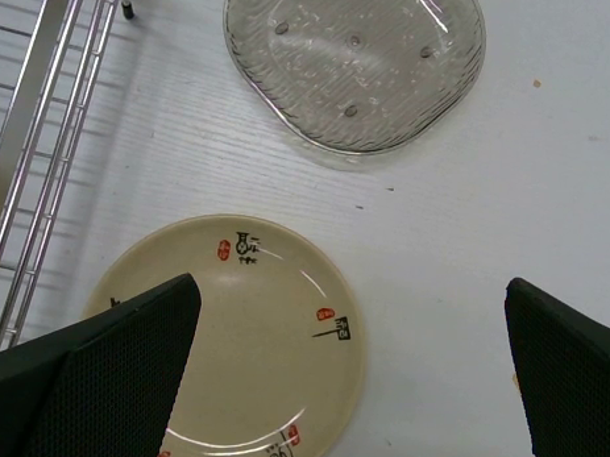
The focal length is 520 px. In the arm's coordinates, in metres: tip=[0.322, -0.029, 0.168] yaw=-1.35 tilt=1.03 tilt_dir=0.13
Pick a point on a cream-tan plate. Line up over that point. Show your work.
Cream-tan plate: pixel (274, 369)
Where the gripper would land: (323, 294)
Offset right in the image ≈ -0.027 m
Offset up in the image ≈ -0.043 m
Image right, in the arm's axes = (cos(yaw), sin(yaw)) = (cos(-1.35), sin(-1.35)) = (0.219, -0.976)
Image up, in the arm's axes = (-sin(yaw), cos(yaw)) = (0.976, 0.219)
Move = offset right * image right + offset up * image up = -0.027 * (0.219, -0.976) + (-0.043) * (0.976, 0.219) = (-0.048, 0.017) m
New position = tip + move = (0.322, -0.029) + (-0.048, 0.017) = (0.274, -0.012) m
Length of the move = sqrt((-0.048)^2 + 0.017^2) = 0.051 m
Lined up before moving (within 0.02 m)? 0.051 >= 0.02, so no
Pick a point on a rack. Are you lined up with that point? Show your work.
Rack: pixel (5, 73)
Where the gripper would land: (323, 294)
Offset right in the image ≈ -0.185 m
Offset up in the image ≈ 0.122 m
Image right, in the arm's axes = (cos(yaw), sin(yaw)) = (cos(-1.35), sin(-1.35)) = (0.219, -0.976)
Image up, in the arm's axes = (-sin(yaw), cos(yaw)) = (0.976, 0.219)
Move = offset right * image right + offset up * image up = -0.185 * (0.219, -0.976) + 0.122 * (0.976, 0.219) = (0.079, 0.207) m
New position = tip + move = (0.322, -0.029) + (0.079, 0.207) = (0.401, 0.178) m
Length of the move = sqrt(0.079^2 + 0.207^2) = 0.222 m
Lined up (within 0.02 m)? 0.222 >= 0.02, so no
